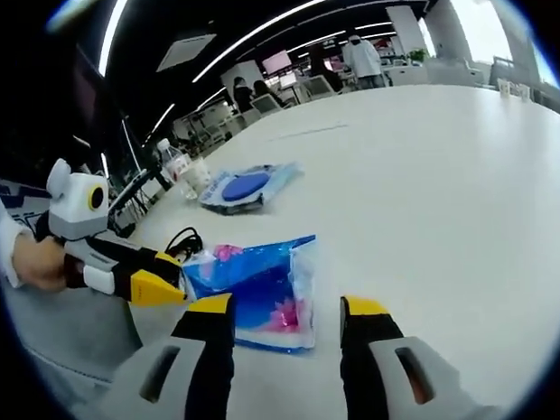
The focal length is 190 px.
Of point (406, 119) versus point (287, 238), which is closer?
point (287, 238)

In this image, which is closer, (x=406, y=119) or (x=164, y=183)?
(x=406, y=119)

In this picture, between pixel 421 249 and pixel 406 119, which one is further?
pixel 406 119

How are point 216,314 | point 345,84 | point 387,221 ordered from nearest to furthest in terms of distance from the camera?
point 216,314, point 387,221, point 345,84

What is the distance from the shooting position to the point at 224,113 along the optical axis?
5.074 metres

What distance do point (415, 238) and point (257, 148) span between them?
509mm

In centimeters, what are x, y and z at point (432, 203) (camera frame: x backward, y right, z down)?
(-14.6, 15.1, -0.7)

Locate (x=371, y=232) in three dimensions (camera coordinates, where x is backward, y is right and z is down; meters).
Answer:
(-0.160, 0.084, 0.020)

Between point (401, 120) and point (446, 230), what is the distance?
1.042 ft

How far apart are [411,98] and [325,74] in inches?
87.29

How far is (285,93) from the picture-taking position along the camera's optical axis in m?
3.107

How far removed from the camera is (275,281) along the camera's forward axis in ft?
0.442

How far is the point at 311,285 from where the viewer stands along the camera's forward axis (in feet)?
0.439

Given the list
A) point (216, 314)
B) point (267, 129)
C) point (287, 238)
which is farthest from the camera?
point (267, 129)

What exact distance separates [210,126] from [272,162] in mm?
5440

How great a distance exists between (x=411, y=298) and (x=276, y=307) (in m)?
0.101

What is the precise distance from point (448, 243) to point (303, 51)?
5.948 metres

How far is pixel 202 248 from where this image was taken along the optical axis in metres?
0.252

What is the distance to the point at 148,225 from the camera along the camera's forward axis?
1.703ft

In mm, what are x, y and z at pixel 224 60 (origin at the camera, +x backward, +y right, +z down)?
(-4228, -1690, -4449)

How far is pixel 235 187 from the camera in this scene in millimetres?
353

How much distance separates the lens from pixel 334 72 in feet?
6.882

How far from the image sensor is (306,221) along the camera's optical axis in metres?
0.212
